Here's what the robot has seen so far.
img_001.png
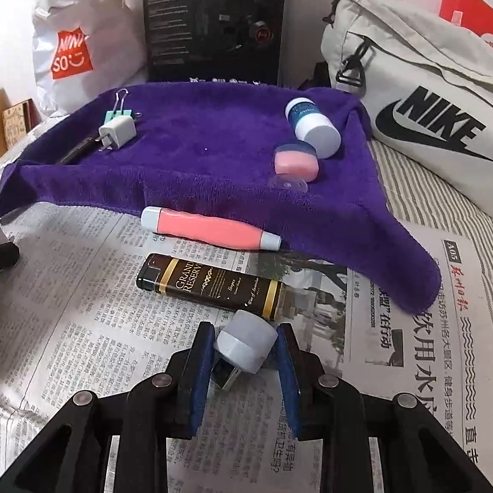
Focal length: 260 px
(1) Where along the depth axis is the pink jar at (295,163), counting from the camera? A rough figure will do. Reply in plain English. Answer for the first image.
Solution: Measured from the camera, the pink jar at (295,163) is 182 mm away.
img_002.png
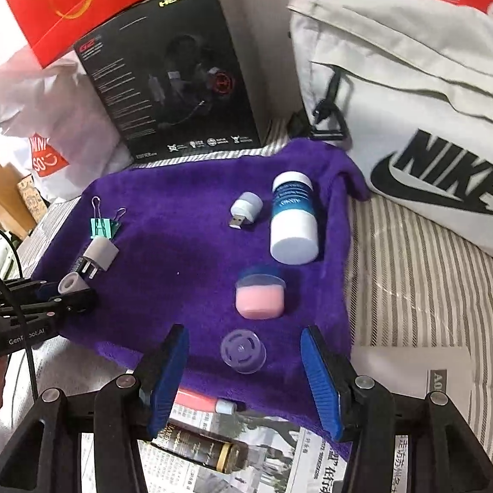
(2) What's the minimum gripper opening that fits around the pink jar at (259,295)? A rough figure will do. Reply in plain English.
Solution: The width of the pink jar at (259,295) is 35 mm.
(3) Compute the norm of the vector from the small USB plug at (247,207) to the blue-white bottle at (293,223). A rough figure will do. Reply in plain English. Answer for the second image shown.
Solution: The Euclidean distance from the small USB plug at (247,207) to the blue-white bottle at (293,223) measures 57 mm.
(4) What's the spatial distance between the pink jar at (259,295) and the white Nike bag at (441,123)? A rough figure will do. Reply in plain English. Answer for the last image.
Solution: Taking depth into account, the pink jar at (259,295) and the white Nike bag at (441,123) are 180 mm apart.
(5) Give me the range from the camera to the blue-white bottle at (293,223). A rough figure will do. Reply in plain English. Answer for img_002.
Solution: Looking through the camera, the blue-white bottle at (293,223) is about 183 mm away.
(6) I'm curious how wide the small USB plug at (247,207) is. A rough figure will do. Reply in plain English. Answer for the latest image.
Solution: The physical width of the small USB plug at (247,207) comes out to 24 mm.
